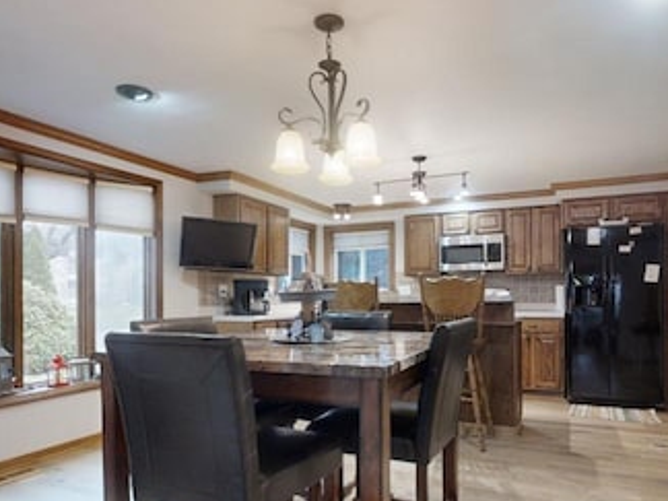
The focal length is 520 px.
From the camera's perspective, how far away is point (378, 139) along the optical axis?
3860 mm

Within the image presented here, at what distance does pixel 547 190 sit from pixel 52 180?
4652mm

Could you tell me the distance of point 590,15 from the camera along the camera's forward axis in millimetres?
2198

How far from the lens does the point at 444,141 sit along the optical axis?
3.95 meters

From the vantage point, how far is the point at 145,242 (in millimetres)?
4543

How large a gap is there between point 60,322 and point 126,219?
94 centimetres

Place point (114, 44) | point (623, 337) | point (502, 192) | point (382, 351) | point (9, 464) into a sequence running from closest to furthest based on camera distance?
point (382, 351) → point (114, 44) → point (9, 464) → point (623, 337) → point (502, 192)

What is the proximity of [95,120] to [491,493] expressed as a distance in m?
3.34

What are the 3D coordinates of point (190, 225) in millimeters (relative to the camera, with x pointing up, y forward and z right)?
(191, 4619, -1219)

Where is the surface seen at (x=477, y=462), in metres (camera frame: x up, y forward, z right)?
(-1.38, 3.22, 0.93)

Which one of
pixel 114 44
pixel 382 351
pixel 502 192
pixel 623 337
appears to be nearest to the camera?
pixel 382 351

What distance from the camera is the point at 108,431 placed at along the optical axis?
5.86ft

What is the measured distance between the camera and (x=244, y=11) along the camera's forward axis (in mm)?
2238

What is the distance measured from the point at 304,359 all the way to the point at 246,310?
12.3 ft

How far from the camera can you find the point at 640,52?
2513mm

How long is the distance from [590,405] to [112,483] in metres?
4.47

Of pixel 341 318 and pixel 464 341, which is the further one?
pixel 341 318

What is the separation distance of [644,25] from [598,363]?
346 cm

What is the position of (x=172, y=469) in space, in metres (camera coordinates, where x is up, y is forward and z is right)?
(-0.60, 1.40, -0.44)

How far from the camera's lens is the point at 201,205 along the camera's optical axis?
5.00 metres

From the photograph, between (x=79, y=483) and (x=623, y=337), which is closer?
(x=79, y=483)

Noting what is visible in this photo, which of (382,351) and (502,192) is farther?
(502,192)

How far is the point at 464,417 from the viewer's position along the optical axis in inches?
155
